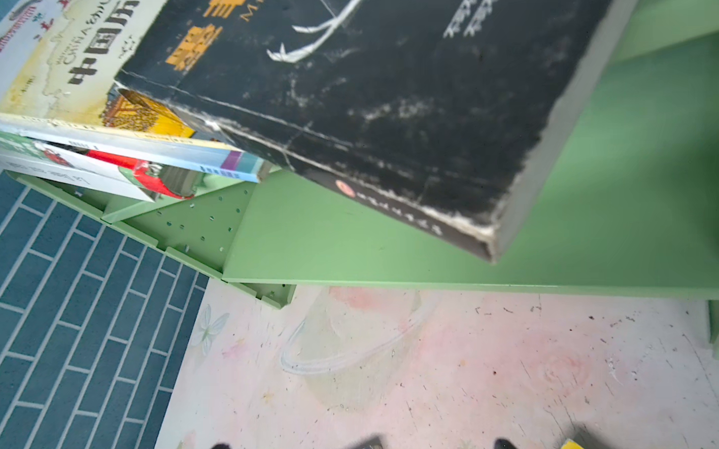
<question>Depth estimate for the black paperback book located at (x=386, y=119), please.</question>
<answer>About 9.4cm.</answer>
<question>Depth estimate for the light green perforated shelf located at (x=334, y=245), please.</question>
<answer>About 35.0cm.</answer>
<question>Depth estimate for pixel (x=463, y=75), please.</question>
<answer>About 8.8cm.</answer>
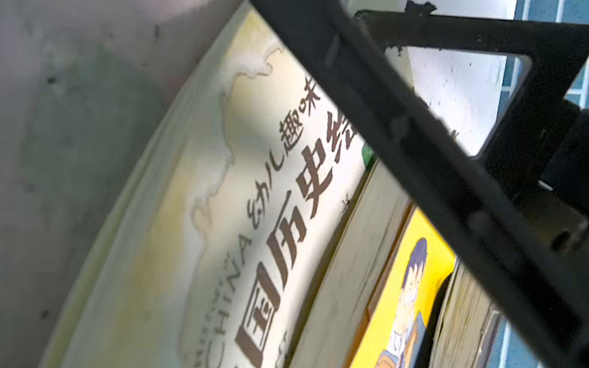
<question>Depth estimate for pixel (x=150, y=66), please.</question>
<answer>About 8.0cm.</answer>
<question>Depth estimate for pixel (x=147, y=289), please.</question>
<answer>About 8.3cm.</answer>
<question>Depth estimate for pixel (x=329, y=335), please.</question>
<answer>About 13.4cm.</answer>
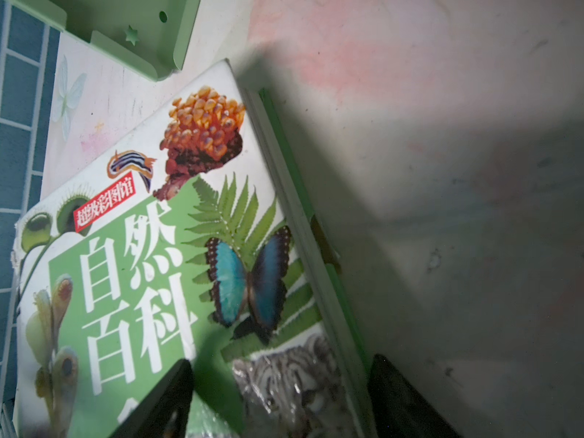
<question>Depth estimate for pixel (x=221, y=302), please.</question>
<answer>About 9.3cm.</answer>
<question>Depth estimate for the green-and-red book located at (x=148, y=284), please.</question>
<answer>About 11.0cm.</answer>
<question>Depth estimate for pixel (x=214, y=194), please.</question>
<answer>About 10.4cm.</answer>
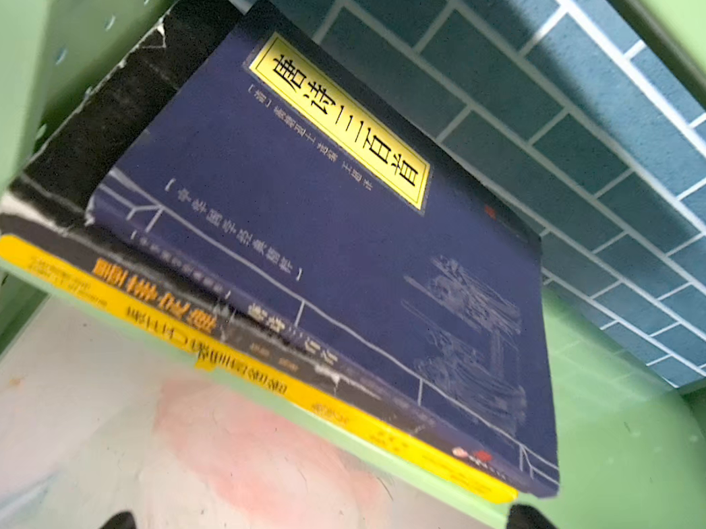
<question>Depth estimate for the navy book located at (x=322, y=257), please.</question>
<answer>About 15.4cm.</answer>
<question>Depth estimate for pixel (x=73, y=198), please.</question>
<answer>About 11.5cm.</answer>
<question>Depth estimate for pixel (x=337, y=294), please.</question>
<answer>About 15.1cm.</answer>
